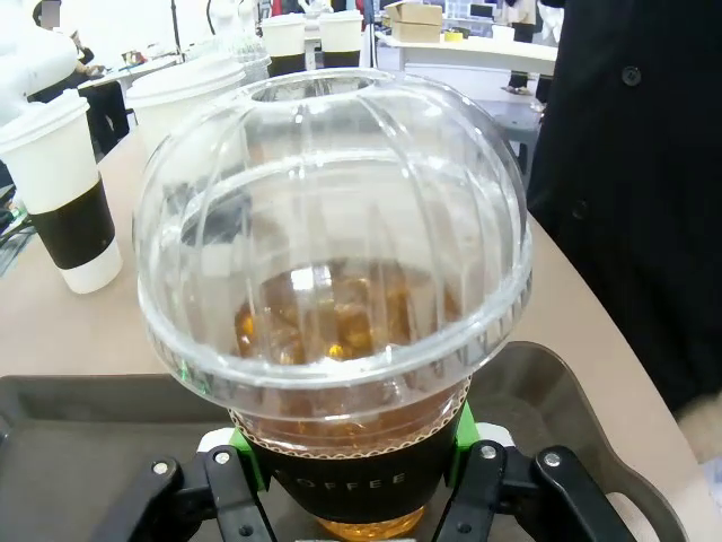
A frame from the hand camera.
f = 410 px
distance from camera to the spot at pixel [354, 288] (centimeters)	7.8
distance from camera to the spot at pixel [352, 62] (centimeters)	67.7
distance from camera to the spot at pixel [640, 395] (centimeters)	22.0
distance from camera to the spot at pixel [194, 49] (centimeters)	34.0
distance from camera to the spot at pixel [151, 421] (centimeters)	21.1
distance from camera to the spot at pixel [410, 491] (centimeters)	11.0
